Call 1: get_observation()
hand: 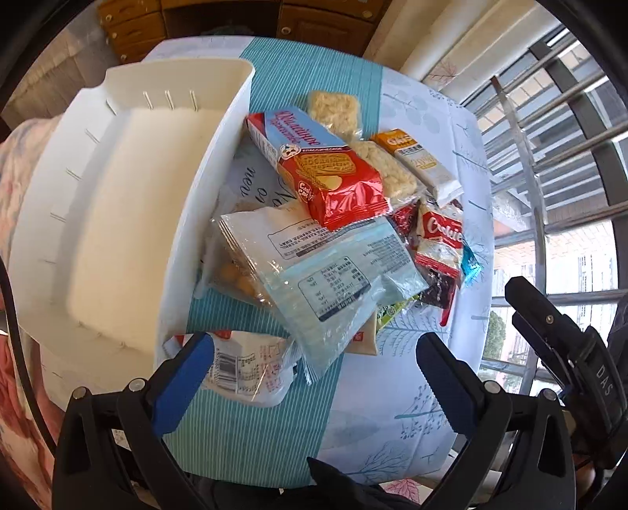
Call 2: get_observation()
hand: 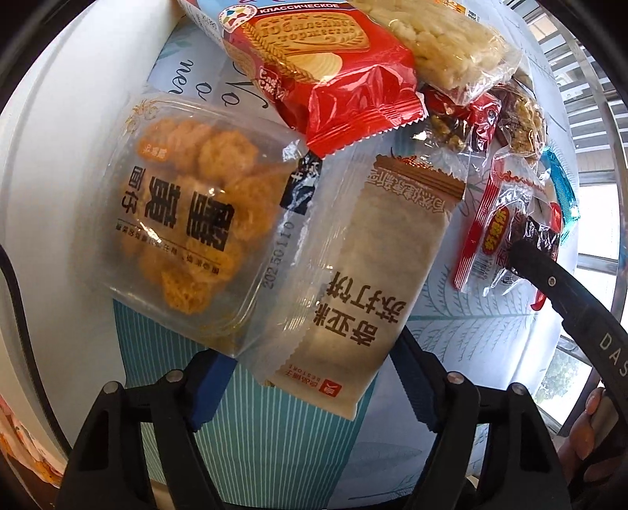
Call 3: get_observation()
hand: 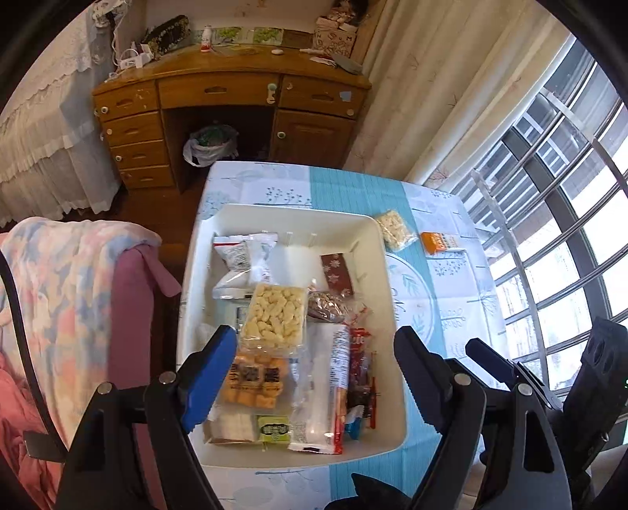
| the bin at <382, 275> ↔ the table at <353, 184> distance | 263 mm |
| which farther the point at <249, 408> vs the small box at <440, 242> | The small box at <440, 242> |
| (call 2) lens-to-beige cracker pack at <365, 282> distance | 81 mm |
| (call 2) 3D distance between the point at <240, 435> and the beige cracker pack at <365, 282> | 119 mm |
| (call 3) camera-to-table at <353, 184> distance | 498 mm |
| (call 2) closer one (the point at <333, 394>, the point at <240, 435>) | The point at <333, 394> |
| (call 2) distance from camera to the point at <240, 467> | 120 mm |
